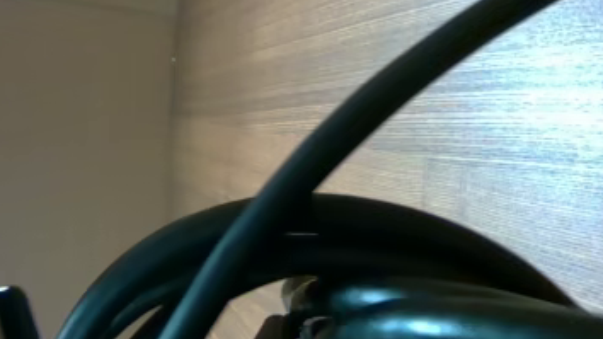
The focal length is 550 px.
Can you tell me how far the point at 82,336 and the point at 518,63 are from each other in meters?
0.306

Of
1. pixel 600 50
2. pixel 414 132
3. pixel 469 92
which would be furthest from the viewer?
pixel 414 132

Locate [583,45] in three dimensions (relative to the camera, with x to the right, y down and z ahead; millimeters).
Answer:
(153, -67, 292)

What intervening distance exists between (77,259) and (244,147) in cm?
38.8

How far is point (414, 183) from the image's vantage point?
1.346ft

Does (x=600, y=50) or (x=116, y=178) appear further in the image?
(x=116, y=178)

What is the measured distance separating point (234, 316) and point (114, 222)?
31.3cm

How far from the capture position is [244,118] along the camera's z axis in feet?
2.216

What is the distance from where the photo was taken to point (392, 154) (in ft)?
1.417

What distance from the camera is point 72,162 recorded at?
0.858 meters

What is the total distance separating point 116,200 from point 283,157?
1.391 ft

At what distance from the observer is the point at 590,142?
0.290 m

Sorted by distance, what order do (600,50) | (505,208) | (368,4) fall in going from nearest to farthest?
(600,50)
(505,208)
(368,4)

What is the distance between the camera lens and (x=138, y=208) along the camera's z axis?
0.920 metres

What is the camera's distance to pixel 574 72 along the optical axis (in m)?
0.296

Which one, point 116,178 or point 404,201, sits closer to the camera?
point 404,201

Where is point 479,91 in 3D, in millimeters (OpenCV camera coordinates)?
(116, -51, 355)

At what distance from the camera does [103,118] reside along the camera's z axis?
873 millimetres

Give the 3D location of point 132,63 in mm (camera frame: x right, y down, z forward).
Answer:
(-271, -170, 883)

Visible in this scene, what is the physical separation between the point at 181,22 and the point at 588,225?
74.4cm

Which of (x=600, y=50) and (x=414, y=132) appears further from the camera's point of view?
(x=414, y=132)

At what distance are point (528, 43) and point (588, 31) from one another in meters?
0.038

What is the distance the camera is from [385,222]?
8.6 centimetres
